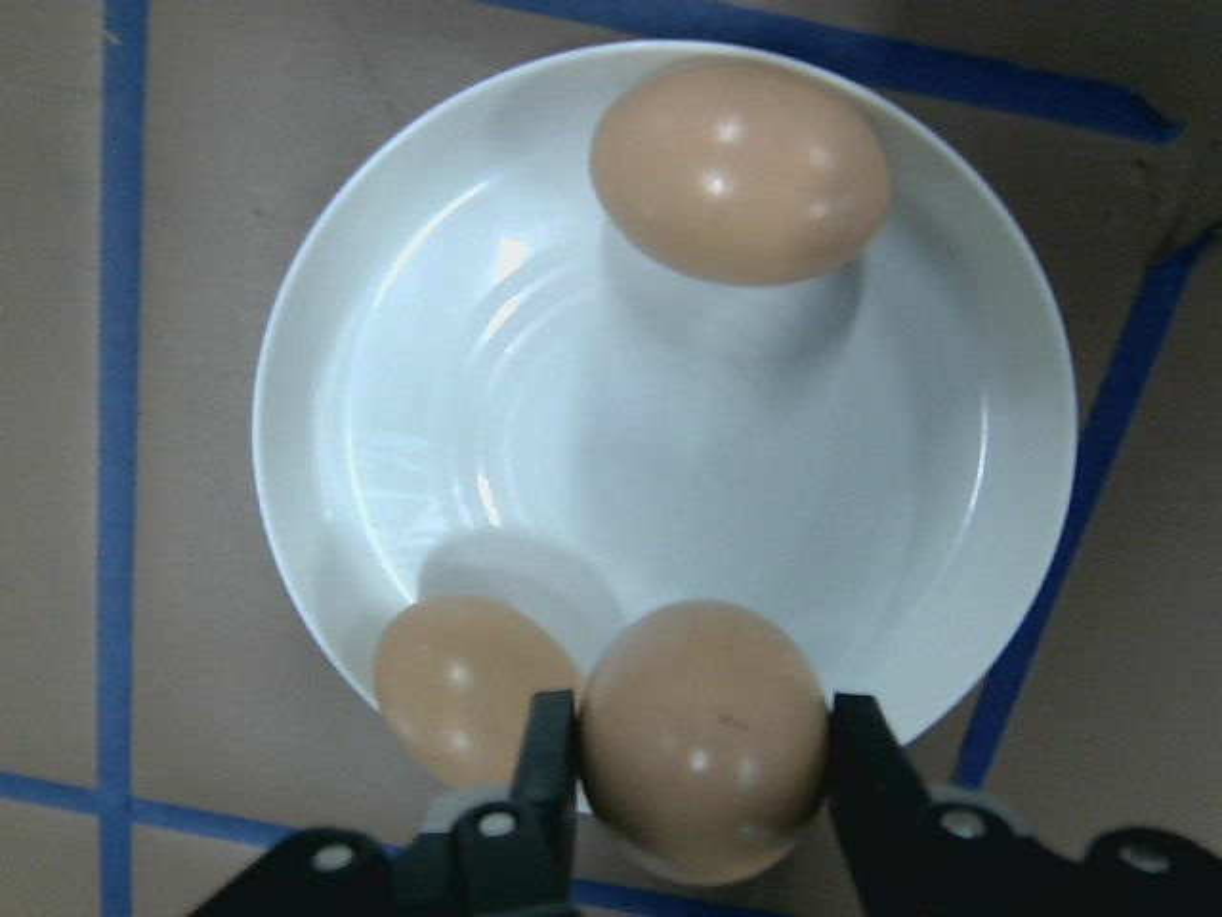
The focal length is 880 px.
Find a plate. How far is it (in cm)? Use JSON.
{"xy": [541, 421], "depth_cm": 21.2}
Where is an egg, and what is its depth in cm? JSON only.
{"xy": [739, 170], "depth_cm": 16.2}
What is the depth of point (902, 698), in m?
0.222
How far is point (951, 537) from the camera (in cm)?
21.4
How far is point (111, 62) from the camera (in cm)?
19.4
